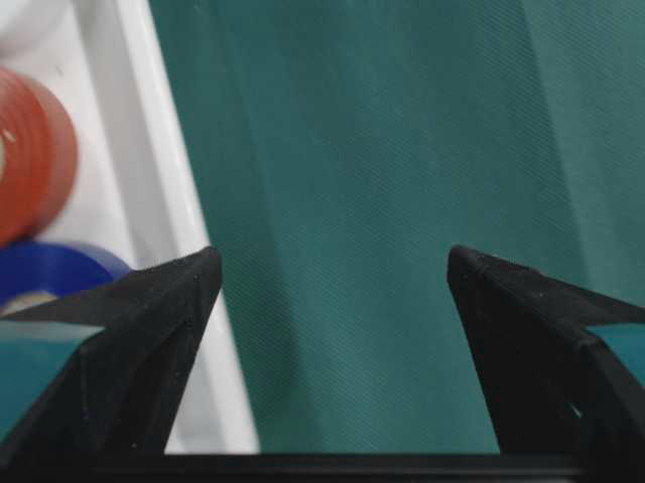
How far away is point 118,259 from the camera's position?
0.237 meters

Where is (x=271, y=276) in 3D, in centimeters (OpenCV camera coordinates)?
(-1.5, 1.4, 23.8)

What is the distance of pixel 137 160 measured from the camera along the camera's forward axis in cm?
24.0

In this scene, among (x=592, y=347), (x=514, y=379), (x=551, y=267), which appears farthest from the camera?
(x=551, y=267)

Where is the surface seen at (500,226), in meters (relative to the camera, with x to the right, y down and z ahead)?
(0.066, -0.004, 0.226)

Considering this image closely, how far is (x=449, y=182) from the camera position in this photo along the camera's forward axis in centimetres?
22.9

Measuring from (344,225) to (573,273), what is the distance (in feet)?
0.268

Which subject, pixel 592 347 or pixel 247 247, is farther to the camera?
pixel 247 247

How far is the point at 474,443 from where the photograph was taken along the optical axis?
8.96 inches

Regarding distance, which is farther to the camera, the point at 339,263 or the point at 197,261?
the point at 339,263

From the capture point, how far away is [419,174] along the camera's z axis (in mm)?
230

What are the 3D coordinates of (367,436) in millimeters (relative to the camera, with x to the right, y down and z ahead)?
(20, 71, 233)

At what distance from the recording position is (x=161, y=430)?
0.431ft

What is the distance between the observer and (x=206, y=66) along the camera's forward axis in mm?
242

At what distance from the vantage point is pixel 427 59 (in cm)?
23.0

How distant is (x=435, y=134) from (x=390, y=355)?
0.081 meters

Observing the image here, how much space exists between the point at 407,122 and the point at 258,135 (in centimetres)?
5.5

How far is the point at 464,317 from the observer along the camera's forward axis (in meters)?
0.151

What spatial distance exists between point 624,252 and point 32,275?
0.204 m

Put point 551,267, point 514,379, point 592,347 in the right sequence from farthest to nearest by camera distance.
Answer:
point 551,267
point 514,379
point 592,347

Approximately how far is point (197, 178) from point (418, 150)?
0.083 meters

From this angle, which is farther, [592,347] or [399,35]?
[399,35]

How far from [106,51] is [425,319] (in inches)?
6.14
